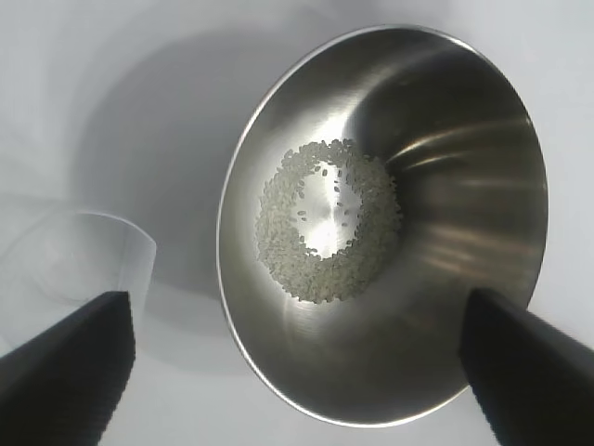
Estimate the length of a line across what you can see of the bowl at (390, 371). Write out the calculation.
True size ≈ 21.1 cm
Edges: (369, 426), (394, 27)
Apparent size = √((394 − 369)² + (426 − 27)²) = 400 px
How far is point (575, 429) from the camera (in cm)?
7.9
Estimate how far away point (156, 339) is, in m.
0.31
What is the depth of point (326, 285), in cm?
34.4
